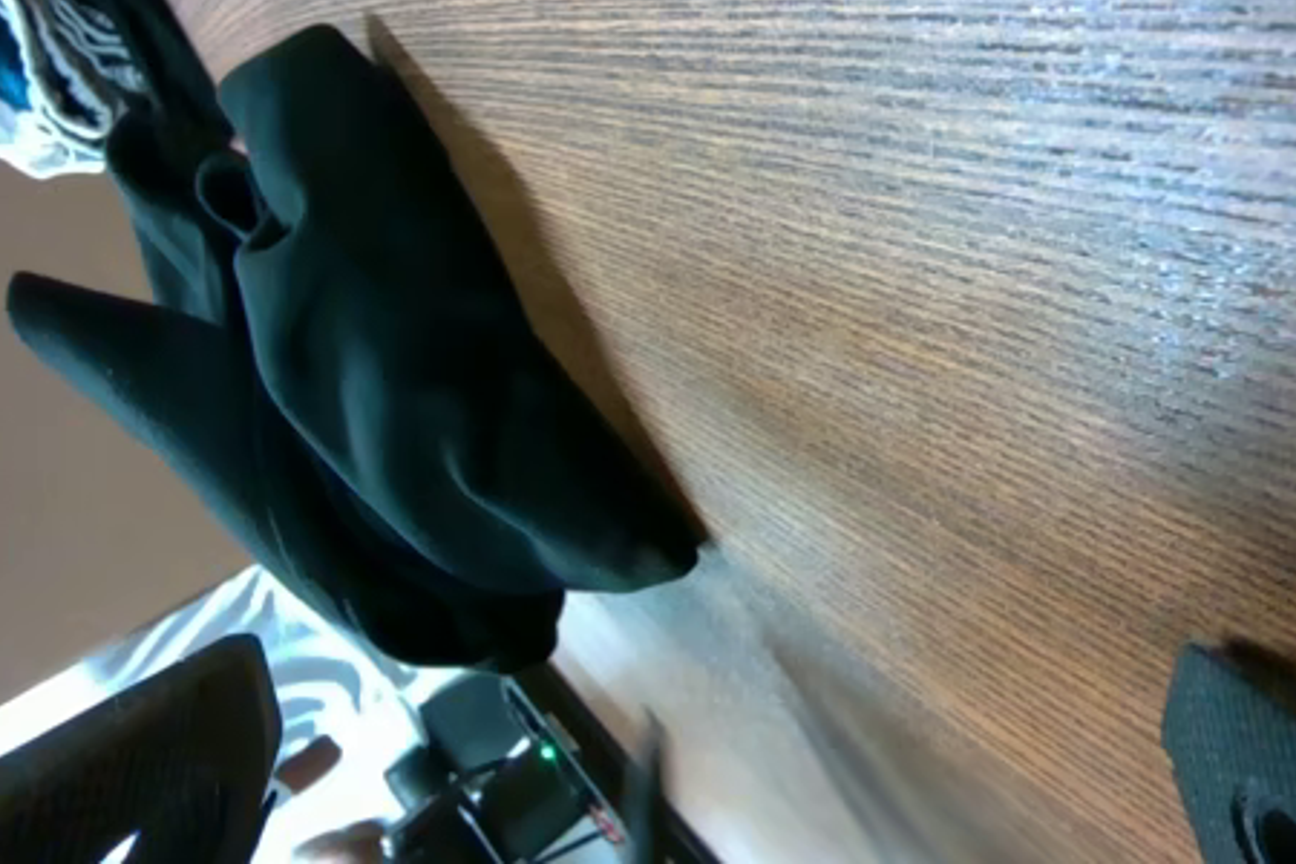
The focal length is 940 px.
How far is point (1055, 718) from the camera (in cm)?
12.8
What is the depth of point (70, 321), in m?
0.227
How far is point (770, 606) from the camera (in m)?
0.201
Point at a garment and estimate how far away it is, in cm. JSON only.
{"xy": [332, 372], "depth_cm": 20.2}
